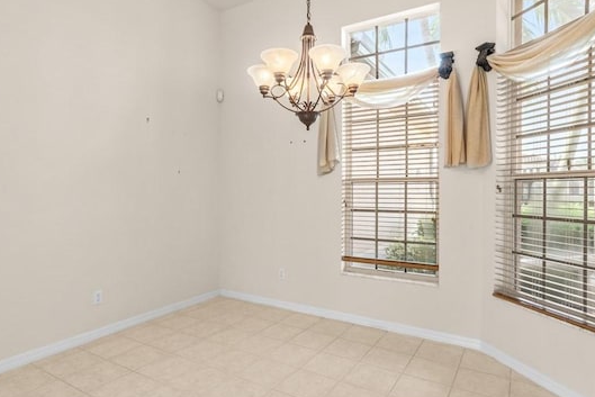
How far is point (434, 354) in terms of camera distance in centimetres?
280

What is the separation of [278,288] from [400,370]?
5.49 feet

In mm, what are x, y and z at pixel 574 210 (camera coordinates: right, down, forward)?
(1698, 76, 2208)

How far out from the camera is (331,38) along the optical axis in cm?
354

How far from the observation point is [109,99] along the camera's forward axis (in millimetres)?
3183

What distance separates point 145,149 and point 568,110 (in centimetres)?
340

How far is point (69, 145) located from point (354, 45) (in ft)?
8.91

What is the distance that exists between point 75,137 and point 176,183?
108 cm

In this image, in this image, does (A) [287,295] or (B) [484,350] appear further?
(A) [287,295]

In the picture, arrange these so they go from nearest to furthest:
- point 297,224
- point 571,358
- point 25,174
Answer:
point 571,358 < point 25,174 < point 297,224

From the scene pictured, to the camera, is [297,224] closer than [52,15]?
No

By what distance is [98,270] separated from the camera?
10.2ft

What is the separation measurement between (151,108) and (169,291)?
1874 mm

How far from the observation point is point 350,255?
3.54 metres

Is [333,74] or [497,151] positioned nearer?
[333,74]

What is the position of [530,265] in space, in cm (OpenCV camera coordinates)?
(165, 48, 254)

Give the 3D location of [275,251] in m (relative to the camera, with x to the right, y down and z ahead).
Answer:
(-0.25, 0.58, 3.94)

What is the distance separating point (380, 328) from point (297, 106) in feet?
7.19

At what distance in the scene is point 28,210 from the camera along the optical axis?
8.70 feet

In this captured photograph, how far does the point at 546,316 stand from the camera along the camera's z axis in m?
2.34

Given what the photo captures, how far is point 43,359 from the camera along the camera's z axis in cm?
271

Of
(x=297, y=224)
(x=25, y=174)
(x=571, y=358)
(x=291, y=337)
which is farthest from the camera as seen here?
(x=297, y=224)

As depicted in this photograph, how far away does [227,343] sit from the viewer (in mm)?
3009
